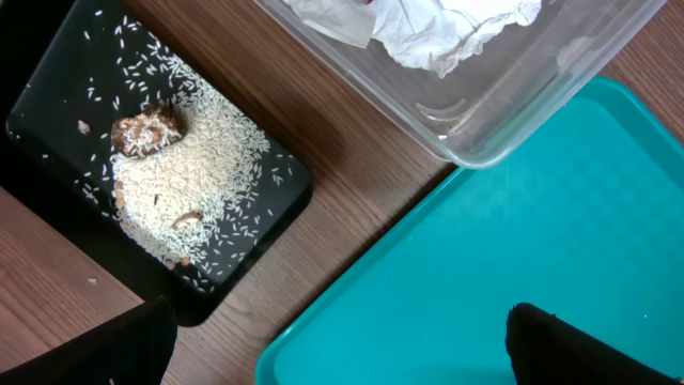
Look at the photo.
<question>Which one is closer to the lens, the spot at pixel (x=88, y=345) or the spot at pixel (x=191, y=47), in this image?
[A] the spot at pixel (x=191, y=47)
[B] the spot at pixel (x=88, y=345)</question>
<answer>[B]</answer>
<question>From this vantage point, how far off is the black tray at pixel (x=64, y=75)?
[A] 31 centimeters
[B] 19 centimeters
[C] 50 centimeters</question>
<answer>[A]</answer>
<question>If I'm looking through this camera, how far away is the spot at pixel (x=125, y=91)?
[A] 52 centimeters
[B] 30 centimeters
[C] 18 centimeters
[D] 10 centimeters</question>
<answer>[B]</answer>
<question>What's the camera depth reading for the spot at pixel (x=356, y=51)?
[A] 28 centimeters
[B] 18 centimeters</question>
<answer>[A]</answer>
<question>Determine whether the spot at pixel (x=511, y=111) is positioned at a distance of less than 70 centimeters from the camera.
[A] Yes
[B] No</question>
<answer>[A]</answer>
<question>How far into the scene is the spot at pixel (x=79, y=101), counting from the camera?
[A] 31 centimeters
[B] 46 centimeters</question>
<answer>[A]</answer>
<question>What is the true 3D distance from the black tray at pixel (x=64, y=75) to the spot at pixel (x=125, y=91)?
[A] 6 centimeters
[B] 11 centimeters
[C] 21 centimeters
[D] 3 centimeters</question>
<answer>[A]</answer>
